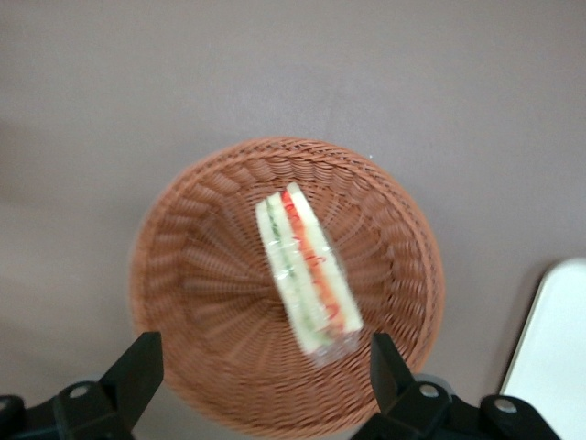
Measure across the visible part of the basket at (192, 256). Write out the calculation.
True span: about 28.6 cm
Opposite edges: (177, 392), (393, 180)
Span in pixels = sqrt((393 - 177)^2 + (392 - 180)^2) = 303 px
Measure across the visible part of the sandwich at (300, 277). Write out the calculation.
True span: about 5.1 cm
Opposite edges: (277, 287), (336, 262)
Span in pixels = sqrt((336 - 277)^2 + (287 - 262)^2) = 64 px
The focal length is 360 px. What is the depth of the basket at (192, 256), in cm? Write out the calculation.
Depth = focal length * true span / span in pixels = 360 * 28.6 / 303 = 34.0 cm
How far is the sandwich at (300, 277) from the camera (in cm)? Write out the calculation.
Depth = focal length * true span / span in pixels = 360 * 5.1 / 64 = 28.7 cm
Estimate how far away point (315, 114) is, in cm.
35.6
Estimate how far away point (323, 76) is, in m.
0.351
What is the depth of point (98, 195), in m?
0.373
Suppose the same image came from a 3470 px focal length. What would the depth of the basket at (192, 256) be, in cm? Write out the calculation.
Depth = focal length * true span / span in pixels = 3470 * 28.6 / 303 = 327.5 cm
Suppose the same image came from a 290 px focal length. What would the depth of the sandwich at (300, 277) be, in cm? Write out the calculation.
Depth = focal length * true span / span in pixels = 290 * 5.1 / 64 = 23.1 cm
